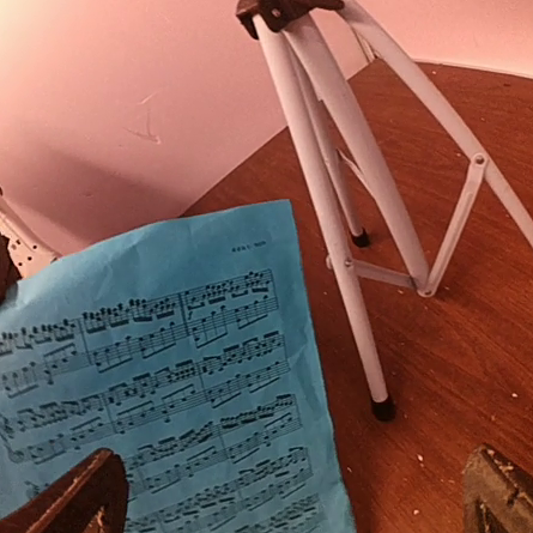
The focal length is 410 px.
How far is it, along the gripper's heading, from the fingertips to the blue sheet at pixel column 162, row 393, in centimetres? 8.8
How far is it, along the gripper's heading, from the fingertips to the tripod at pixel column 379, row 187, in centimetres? 21.6
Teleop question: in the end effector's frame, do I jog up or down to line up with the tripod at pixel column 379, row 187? up
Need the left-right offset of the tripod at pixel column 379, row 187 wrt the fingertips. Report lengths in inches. right 2.5
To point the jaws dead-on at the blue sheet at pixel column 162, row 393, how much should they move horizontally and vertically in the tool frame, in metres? left 0.066, then down 0.055
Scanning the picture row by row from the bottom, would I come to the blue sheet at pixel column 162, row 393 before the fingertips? no
